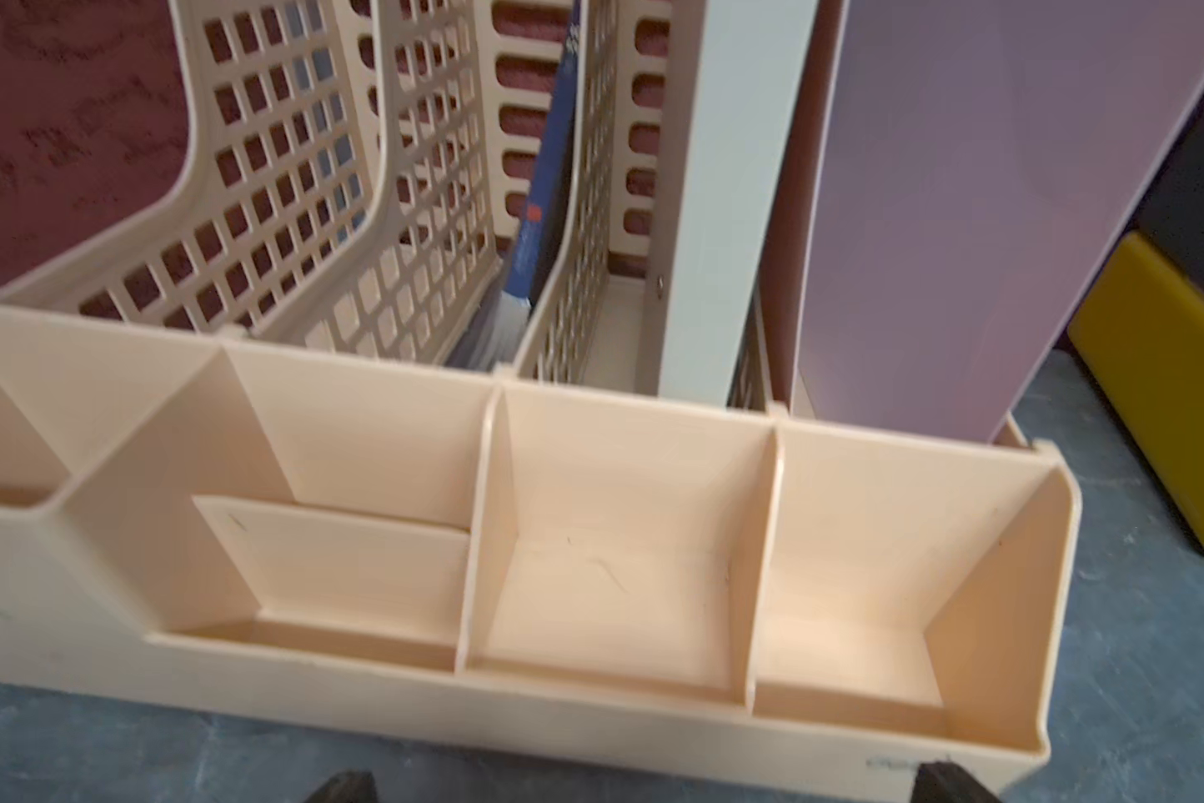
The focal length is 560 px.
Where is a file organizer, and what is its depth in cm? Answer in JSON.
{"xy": [215, 524], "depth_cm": 15.9}
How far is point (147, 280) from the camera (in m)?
0.229
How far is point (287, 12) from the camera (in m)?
0.286
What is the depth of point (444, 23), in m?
0.281
